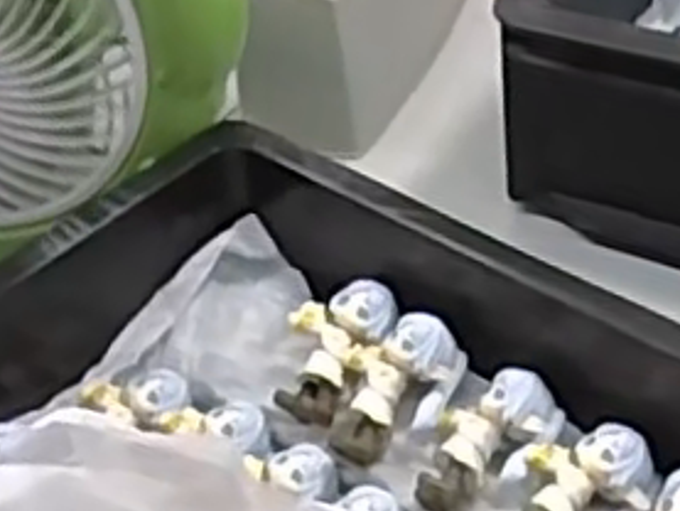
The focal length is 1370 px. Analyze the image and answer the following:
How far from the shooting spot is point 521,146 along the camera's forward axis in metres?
0.66

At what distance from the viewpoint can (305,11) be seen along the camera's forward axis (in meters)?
0.70

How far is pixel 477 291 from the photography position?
56.4cm

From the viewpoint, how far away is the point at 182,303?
0.60 meters

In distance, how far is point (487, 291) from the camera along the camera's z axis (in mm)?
565

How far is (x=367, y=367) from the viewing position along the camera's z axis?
0.54 metres

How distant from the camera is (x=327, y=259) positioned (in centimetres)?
60.6

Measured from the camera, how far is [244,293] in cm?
60.0

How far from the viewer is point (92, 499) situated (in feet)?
1.52

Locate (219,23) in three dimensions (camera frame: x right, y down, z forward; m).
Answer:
(-0.051, -0.098, 0.573)
